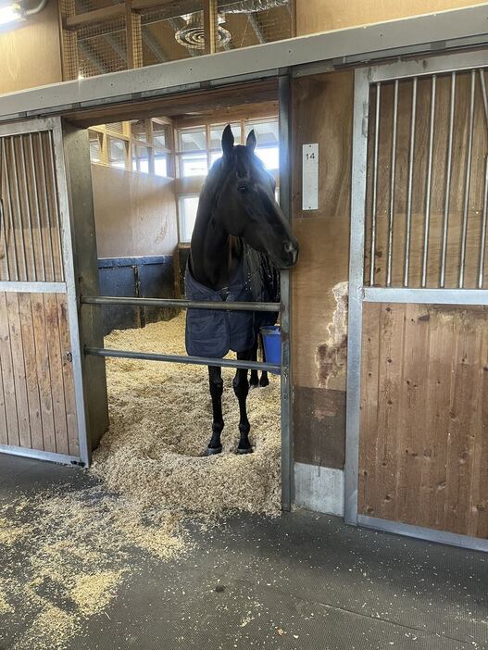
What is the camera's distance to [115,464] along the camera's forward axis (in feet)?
7.48

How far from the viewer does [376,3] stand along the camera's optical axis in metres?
1.53

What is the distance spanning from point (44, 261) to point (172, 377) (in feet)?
5.58

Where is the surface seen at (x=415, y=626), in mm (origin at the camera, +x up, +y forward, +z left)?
(-919, 1315, -522)

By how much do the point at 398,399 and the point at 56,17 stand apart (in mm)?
2336

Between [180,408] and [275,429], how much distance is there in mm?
745

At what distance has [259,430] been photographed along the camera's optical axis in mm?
2646

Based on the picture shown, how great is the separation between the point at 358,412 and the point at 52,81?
2119mm

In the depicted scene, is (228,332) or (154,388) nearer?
(228,332)

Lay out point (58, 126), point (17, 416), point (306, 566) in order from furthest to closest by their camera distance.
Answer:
point (17, 416) > point (58, 126) > point (306, 566)

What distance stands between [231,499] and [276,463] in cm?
33

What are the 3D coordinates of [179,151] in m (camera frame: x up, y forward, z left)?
(2.79, 6.93, 1.04)

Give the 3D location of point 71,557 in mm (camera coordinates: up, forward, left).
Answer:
(-891, 1650, 659)

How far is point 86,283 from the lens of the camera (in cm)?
237

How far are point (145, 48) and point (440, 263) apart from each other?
2263 millimetres

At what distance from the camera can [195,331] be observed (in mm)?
2377

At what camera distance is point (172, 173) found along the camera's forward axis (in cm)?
690

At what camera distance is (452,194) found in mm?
1529

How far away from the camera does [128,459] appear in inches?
90.0

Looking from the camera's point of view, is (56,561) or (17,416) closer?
(56,561)

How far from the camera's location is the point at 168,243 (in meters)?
6.74

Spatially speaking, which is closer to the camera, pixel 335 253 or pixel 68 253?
pixel 335 253

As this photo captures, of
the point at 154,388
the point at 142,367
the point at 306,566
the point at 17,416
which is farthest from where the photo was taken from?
the point at 142,367
